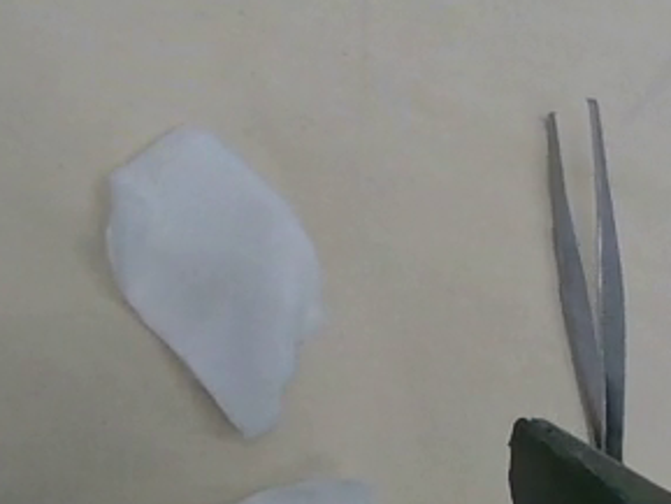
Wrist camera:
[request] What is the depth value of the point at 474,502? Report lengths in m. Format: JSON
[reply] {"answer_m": 0.245}
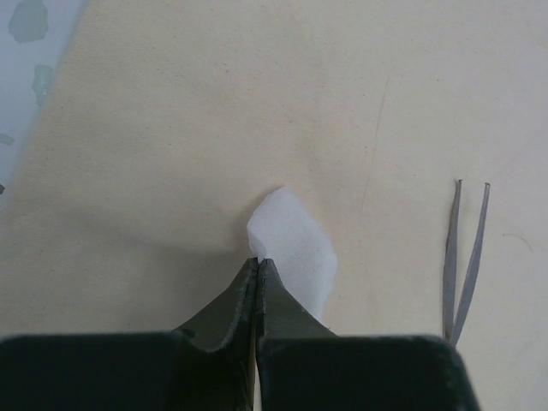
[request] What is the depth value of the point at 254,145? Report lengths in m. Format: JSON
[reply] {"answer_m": 0.154}
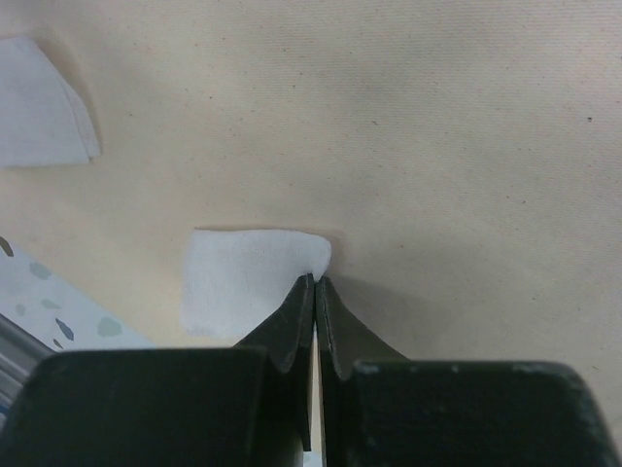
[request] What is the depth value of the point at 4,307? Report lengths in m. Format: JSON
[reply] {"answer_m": 0.239}
